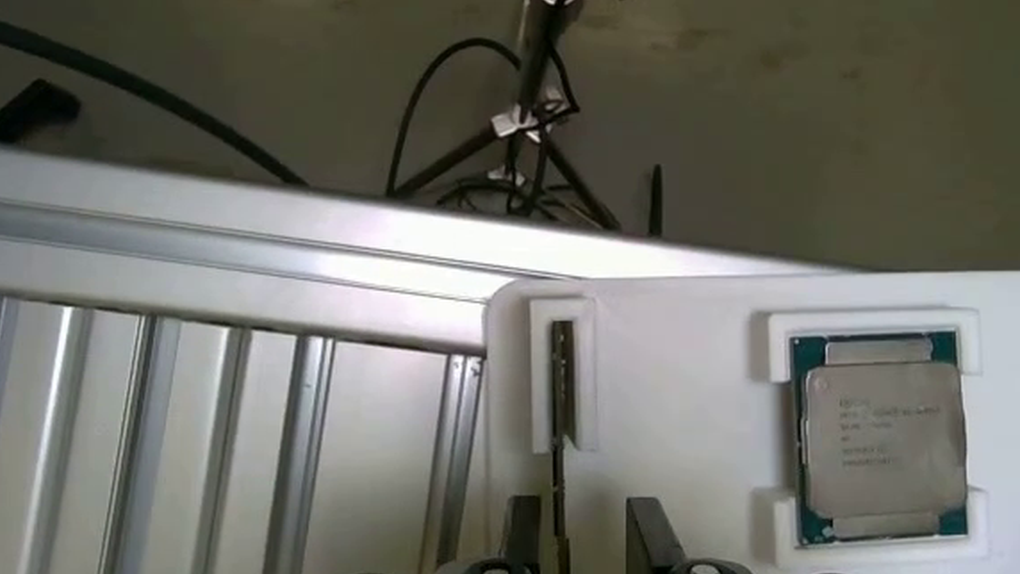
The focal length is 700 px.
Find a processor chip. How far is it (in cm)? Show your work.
Position in the image: (880, 405)
Endpoints: (876, 336), (884, 537)
Span in the image = √((884 − 876)² + (537 − 336)²) = 201 px
Real span ≈ 5.1 cm
Distance from the camera = focal length × real span ÷ span in the image = 700 × 5.1 ÷ 201 = 17.8 cm
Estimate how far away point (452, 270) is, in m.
0.191
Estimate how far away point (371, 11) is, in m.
1.075
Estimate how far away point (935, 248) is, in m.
1.128
